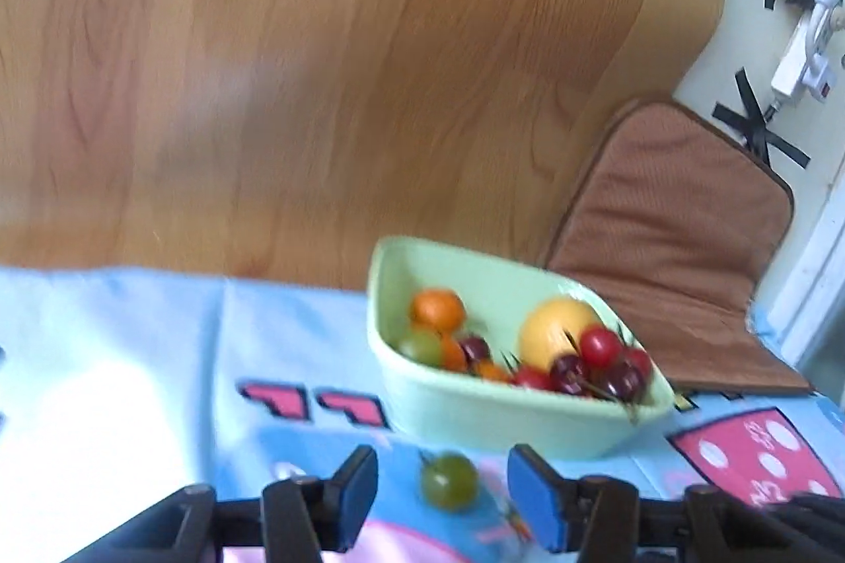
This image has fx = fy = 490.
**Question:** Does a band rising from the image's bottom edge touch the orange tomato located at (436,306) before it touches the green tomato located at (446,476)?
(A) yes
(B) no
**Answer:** (B)

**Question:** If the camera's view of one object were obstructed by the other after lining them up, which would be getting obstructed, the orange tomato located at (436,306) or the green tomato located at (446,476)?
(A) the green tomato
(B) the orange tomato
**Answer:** (B)

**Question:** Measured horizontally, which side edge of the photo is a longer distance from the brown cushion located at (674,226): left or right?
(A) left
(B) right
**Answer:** (A)

